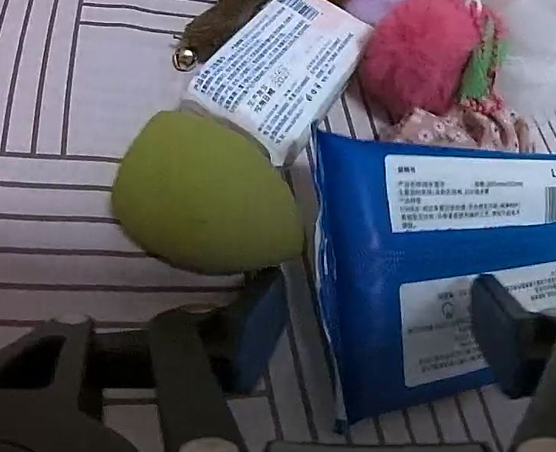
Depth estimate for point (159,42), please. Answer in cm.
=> 20.9 cm
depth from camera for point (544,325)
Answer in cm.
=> 10.4 cm
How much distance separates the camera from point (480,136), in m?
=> 0.195 m
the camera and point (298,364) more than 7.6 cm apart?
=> Yes
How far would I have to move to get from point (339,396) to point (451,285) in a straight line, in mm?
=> 46 mm
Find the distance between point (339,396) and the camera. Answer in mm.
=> 160 mm
